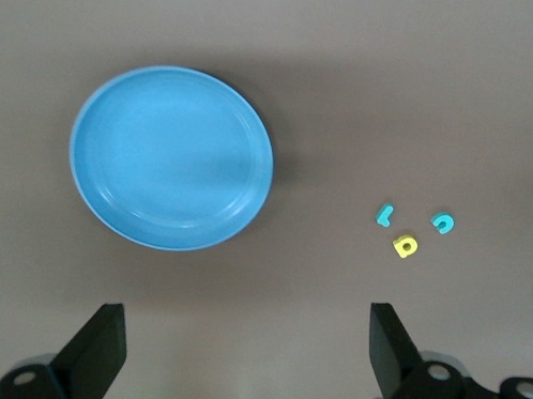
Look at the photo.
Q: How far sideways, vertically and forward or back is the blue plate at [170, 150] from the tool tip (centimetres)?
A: 9.9 to the left; 4.4 up; 27.2 forward
